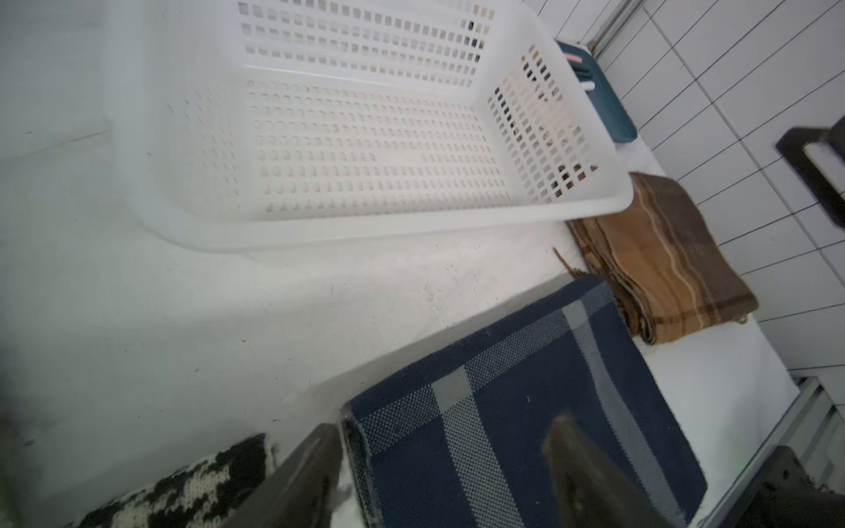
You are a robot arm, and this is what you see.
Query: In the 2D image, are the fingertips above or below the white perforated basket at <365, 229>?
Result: below
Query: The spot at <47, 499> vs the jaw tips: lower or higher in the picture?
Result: lower
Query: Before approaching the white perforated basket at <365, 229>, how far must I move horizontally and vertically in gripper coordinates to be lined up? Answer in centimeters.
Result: left by 3.2; up by 3.4
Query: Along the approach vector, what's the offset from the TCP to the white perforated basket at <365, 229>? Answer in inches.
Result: 3.1
